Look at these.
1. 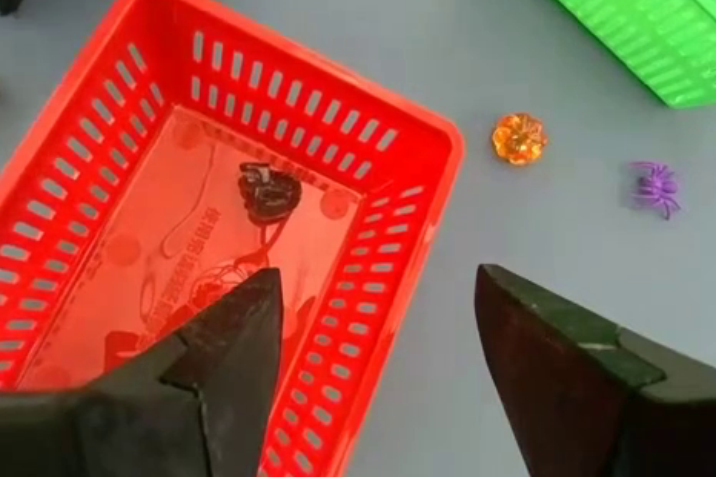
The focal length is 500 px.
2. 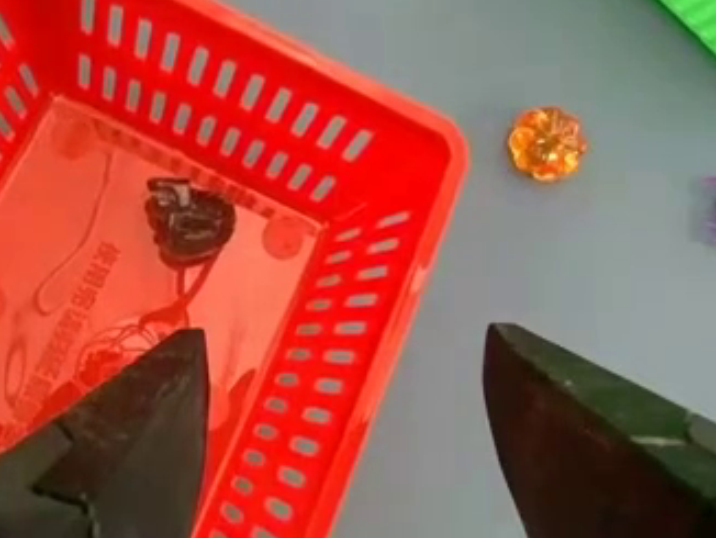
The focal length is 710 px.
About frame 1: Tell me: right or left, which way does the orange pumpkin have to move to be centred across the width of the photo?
left
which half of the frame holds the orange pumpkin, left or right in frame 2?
right
